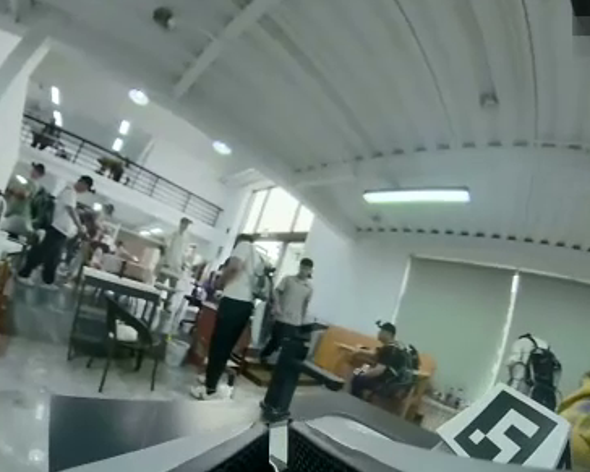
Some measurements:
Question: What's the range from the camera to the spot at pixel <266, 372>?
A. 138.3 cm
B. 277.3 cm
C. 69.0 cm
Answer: B

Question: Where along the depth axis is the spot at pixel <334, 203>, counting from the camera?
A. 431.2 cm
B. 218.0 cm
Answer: A

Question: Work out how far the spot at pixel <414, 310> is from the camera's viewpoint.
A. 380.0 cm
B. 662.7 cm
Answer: A

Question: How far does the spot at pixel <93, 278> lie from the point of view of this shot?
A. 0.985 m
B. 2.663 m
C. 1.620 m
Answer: C

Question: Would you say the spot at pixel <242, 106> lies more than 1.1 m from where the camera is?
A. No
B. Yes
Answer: B

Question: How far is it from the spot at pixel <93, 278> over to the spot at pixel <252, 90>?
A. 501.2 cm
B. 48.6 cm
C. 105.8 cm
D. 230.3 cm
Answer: D

